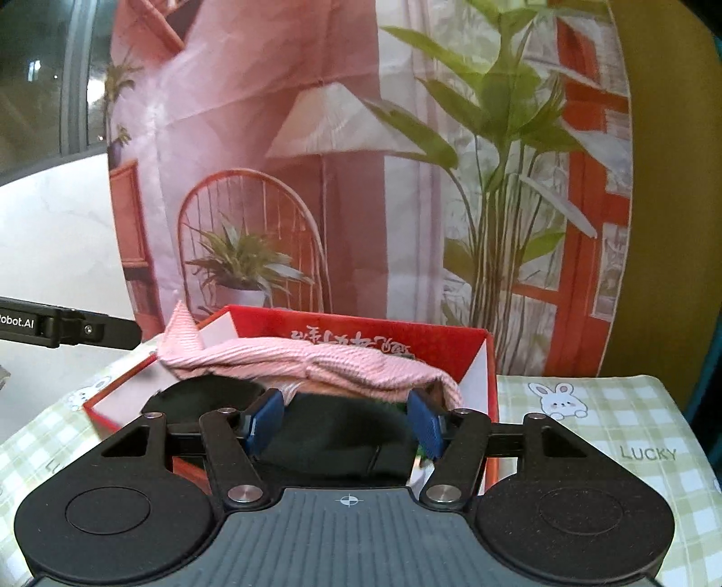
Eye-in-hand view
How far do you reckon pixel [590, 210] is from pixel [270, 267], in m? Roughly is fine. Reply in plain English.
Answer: Measured point to point, pixel [590, 210] and pixel [270, 267] are 0.58 meters apart.
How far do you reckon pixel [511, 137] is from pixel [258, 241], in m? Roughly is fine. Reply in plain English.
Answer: Measured point to point, pixel [511, 137] and pixel [258, 241] are 0.50 meters apart.
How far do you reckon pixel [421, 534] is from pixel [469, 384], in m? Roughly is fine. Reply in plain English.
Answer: Measured point to point, pixel [421, 534] and pixel [469, 384] are 0.26 meters apart.
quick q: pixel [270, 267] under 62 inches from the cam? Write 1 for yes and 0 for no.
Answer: 1
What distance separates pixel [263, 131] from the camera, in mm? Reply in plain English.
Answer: From the viewpoint of this photo, pixel [263, 131] is 549 millimeters away.
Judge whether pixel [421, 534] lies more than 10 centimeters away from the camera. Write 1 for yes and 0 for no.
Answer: 0
